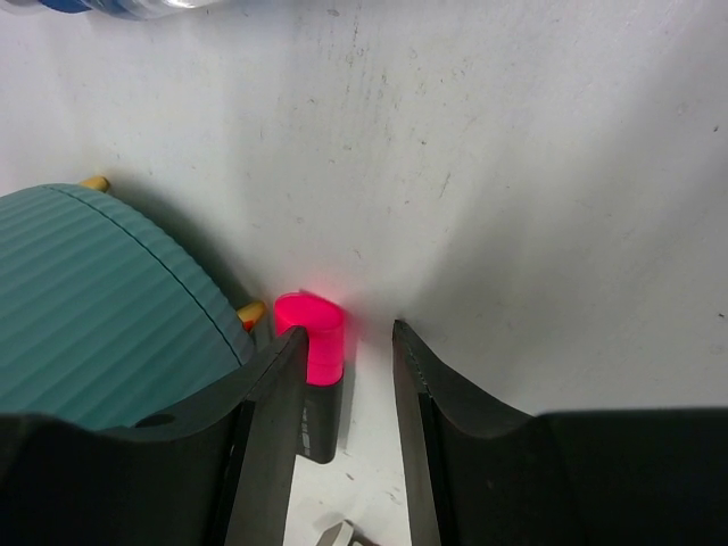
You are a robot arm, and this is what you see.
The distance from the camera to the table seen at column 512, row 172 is 9.9 cm.
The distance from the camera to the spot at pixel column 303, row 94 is 11.5 cm.
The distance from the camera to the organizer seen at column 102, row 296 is 13.6 cm.
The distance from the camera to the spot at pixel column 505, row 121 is 9.3 cm.
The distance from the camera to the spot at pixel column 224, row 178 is 15.1 cm.
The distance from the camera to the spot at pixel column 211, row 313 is 15.7 cm.
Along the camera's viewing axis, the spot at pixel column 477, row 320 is 13.0 cm out.
